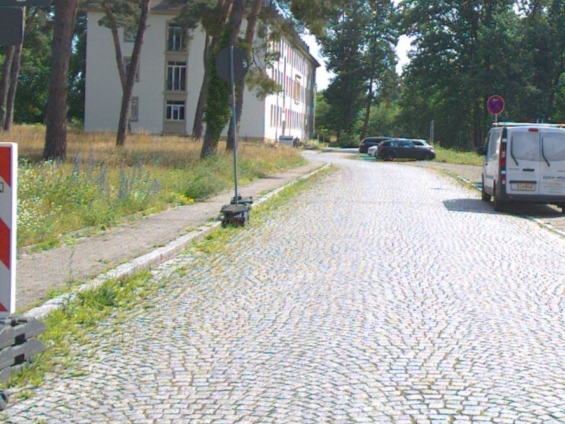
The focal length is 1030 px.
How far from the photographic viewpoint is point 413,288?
10.6 metres

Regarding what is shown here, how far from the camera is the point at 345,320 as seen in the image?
8.82 metres

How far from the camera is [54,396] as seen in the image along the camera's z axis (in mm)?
6178

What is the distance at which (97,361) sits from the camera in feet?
23.9

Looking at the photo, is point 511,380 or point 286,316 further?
point 286,316

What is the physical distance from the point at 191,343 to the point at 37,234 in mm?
5662

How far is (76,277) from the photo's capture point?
1042 centimetres

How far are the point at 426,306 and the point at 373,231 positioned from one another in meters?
6.99

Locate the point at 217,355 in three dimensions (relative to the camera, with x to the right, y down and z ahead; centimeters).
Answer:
(-45, 96, 744)

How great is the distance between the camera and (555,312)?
935cm

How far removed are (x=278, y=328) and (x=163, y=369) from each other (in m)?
1.63

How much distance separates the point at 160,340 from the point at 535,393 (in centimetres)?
296

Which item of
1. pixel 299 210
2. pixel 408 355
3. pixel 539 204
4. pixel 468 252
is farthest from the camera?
pixel 539 204

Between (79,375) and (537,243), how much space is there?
34.2ft

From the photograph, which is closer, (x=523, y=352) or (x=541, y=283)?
(x=523, y=352)

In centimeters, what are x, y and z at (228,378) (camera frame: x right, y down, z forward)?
(-34, 101, 671)

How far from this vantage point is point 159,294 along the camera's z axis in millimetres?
10297

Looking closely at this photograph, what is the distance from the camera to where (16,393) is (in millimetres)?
6528

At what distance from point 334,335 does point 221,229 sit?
29.5 feet

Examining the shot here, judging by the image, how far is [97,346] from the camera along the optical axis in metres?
7.76

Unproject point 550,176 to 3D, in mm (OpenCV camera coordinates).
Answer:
(6075, -764, 22911)

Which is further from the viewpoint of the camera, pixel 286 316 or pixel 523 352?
pixel 286 316

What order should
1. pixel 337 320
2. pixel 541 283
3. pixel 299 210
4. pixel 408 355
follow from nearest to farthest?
1. pixel 408 355
2. pixel 337 320
3. pixel 541 283
4. pixel 299 210
